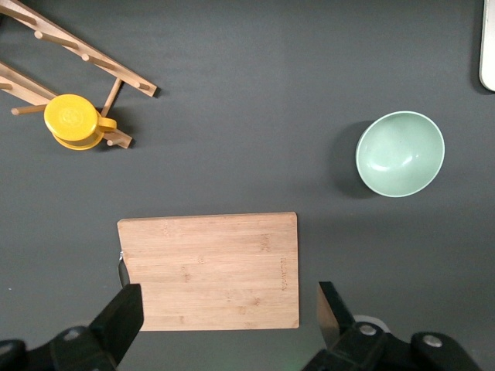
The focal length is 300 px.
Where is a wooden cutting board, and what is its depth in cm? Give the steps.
Pixel: (212, 272)
Endpoints: (129, 275), (297, 270)
Span in the image = sqrt((297 - 129)^2 + (275 - 270)^2) = 168 px
Real span: about 32.4 cm
Depth = focal length * real span / span in the image = 300 * 32.4 / 168 = 57.9 cm
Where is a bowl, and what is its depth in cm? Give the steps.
Pixel: (401, 148)
Endpoints: (400, 111), (400, 196)
Span in the image = 196 - 111 = 85 px
Real span: about 13.4 cm
Depth = focal length * real span / span in the image = 300 * 13.4 / 85 = 47.3 cm
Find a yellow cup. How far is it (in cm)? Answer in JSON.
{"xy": [78, 127], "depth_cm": 42.5}
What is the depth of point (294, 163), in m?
0.529
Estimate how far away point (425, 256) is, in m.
0.558
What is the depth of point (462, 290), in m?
0.571
